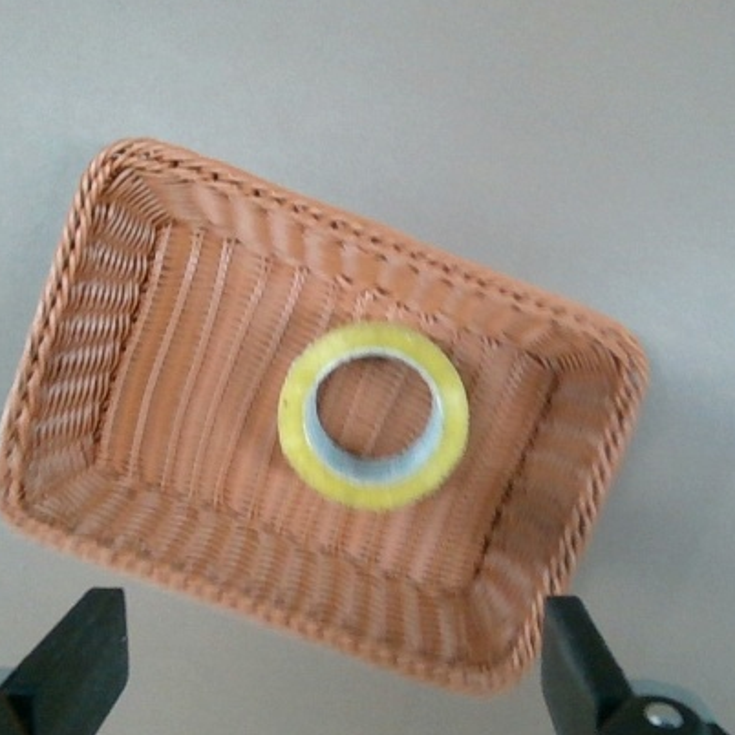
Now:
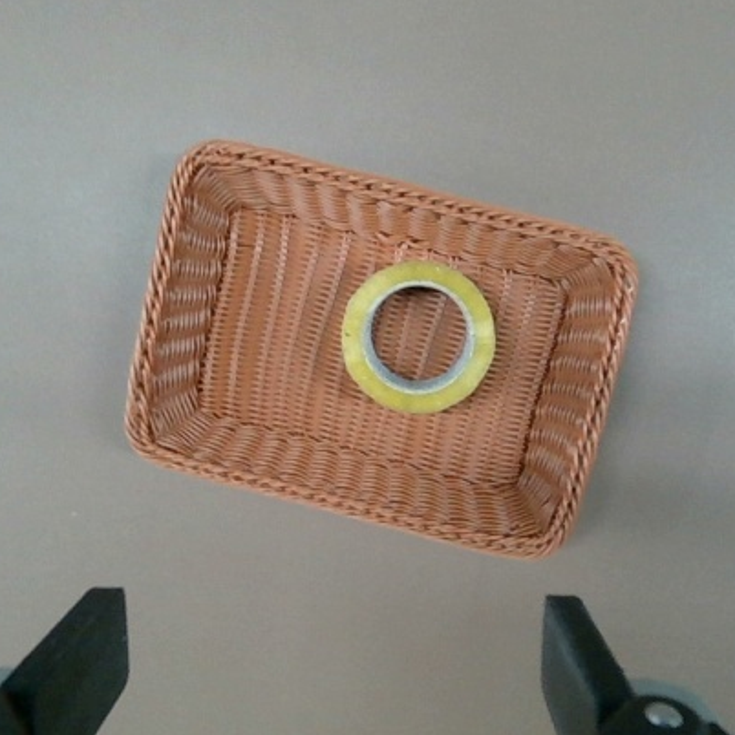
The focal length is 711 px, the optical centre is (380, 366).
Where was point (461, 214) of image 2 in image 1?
[445, 274]
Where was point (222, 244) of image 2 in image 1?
[143, 264]
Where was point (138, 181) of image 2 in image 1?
[44, 172]
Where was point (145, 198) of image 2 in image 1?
[52, 193]
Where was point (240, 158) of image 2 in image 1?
[174, 165]
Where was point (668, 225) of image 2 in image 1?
[682, 309]
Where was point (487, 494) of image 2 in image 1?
[433, 603]
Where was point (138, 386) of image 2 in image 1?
[11, 438]
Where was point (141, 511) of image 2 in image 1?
[9, 576]
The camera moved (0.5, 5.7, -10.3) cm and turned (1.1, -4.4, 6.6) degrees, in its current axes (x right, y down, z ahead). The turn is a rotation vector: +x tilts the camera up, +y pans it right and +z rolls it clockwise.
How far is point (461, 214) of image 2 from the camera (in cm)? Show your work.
In image 1: (445, 274)
Lens distortion: small
Without the rotation = (445, 274) rotated by (-1.1, 4.4, -6.6) degrees = (490, 277)
Shift in y = 277 - 214 = 63 px
Pixels from centre = 277 - 366 = -89 px
Depth = (focal length * move down - pixels from centre * move ahead) / shift = (711 * 5.7 - (-89) * (-10.3)) / 63 = (4052.7 - 916.7) / 63 = 3136 / 63 = 49.8 cm
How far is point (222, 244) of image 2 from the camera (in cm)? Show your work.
In image 1: (143, 264)
Lens distortion: small
Without the rotation = (143, 264) rotated by (-1.1, 4.4, -6.6) degrees = (194, 304)
Shift in y = 304 - 244 = 60 px
Pixels from centre = 304 - 366 = -62 px
Depth = (focal length * move down - pixels from centre * move ahead) / shift = (711 * 5.7 - (-62) * (-10.3)) / 60 = (4052.7 - 638.6) / 60 = 3414.1 / 60 = 56.9 cm
